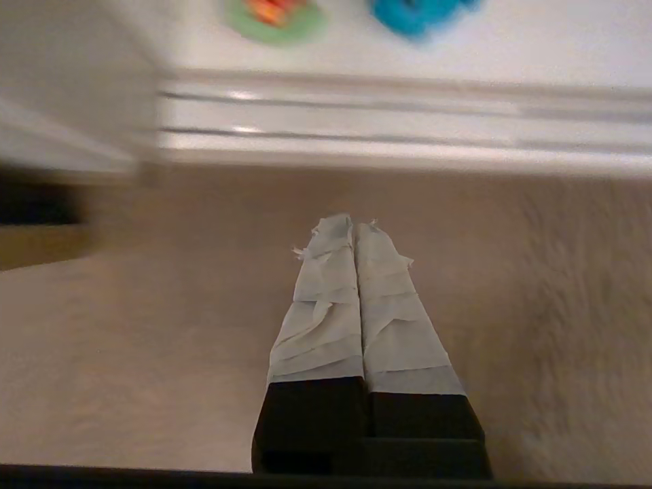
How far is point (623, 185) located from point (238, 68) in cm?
57.4

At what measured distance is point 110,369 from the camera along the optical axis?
1.955 feet

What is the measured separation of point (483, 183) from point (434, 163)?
0.11m

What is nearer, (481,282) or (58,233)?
(58,233)

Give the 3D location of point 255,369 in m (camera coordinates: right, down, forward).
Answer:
(-0.100, 0.177, 0.617)

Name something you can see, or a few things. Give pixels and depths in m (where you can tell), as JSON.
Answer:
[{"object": "teal toy", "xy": [414, 14]}, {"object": "frog", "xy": [276, 17]}, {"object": "door track", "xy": [414, 123], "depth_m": 0.556}]

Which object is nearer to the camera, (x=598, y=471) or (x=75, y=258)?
(x=75, y=258)

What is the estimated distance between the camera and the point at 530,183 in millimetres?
648

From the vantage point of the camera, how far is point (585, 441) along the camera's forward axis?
2.236 feet

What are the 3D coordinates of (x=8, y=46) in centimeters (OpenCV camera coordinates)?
(-17.9, -11.2, 24.0)

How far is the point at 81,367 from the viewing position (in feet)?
1.94

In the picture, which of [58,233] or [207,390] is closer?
[58,233]

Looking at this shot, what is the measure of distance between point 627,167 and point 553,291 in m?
0.20

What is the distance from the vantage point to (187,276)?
23.65 inches

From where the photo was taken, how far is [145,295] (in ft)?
1.96

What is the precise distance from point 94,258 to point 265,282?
0.24 m

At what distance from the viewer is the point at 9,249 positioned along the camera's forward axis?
15.62 inches

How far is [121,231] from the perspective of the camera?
0.59 metres
